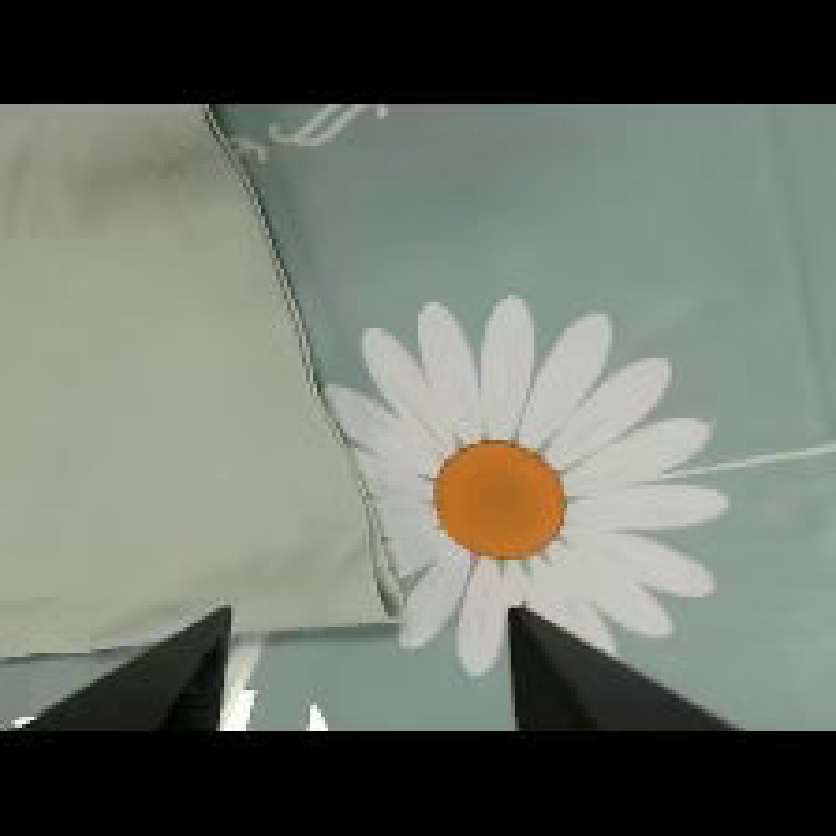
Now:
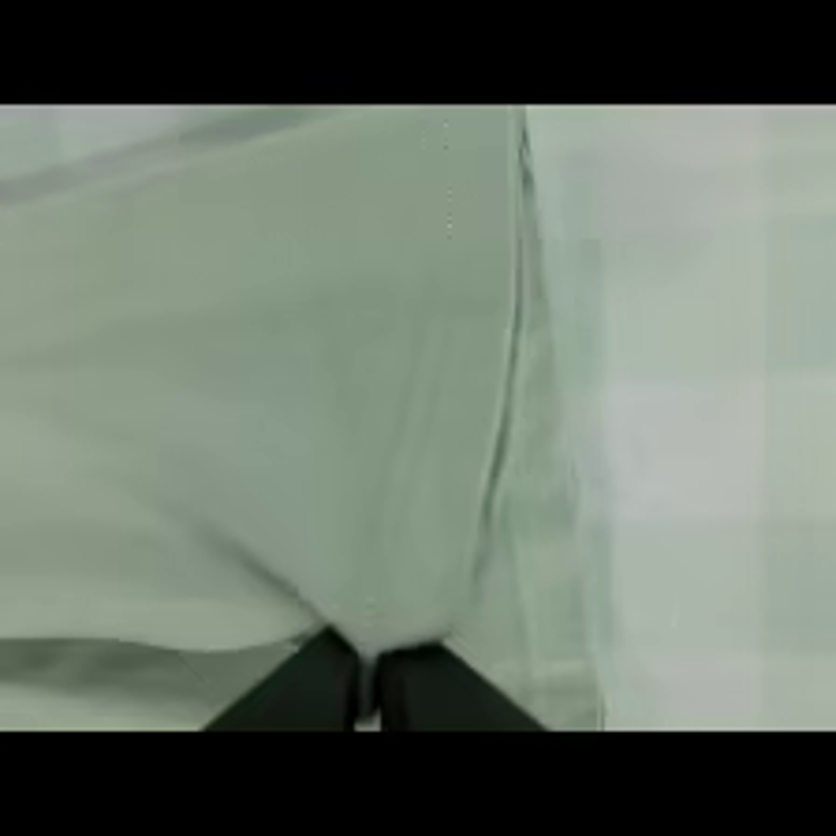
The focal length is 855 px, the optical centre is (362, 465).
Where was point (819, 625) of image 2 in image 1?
out of view
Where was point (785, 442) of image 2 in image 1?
out of view
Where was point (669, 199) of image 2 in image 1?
out of view
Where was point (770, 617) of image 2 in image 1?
out of view
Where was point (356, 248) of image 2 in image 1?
out of view
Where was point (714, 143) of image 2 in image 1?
out of view
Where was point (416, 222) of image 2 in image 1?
out of view
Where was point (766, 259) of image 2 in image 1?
out of view
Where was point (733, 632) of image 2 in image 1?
out of view
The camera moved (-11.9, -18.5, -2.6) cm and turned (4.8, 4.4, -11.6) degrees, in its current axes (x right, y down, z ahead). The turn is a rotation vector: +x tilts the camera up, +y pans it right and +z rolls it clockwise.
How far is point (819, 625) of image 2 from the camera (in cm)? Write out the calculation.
In image 1: out of view, so can't triangulate
Depth ≈ 24.2 cm
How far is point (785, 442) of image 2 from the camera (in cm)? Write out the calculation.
In image 1: out of view, so can't triangulate
Depth ≈ 23.2 cm
